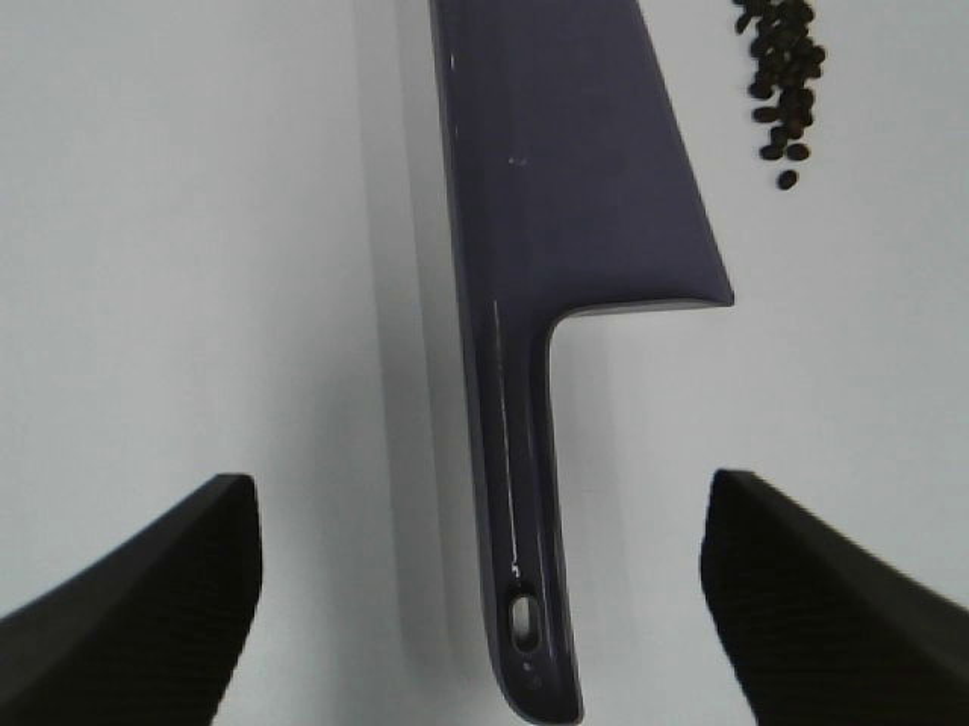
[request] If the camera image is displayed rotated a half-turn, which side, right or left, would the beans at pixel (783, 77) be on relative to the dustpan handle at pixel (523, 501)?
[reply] Left.
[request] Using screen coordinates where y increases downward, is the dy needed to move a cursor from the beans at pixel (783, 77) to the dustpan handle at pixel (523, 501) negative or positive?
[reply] Positive.
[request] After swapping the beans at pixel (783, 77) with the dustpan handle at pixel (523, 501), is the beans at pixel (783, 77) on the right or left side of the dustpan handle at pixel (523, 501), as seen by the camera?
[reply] Left.
